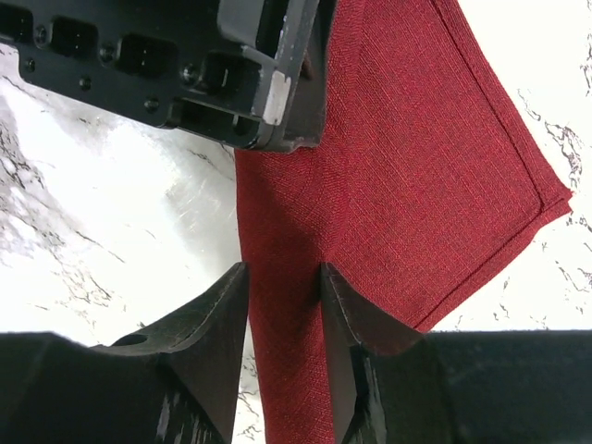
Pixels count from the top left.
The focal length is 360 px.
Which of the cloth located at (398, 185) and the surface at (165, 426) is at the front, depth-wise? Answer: The surface at (165, 426).
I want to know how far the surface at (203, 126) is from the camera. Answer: Approx. 7.8 cm.
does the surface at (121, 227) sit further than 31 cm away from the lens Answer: No.
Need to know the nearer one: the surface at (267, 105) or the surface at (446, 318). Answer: The surface at (267, 105).
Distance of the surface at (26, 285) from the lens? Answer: Approx. 17.5 cm.
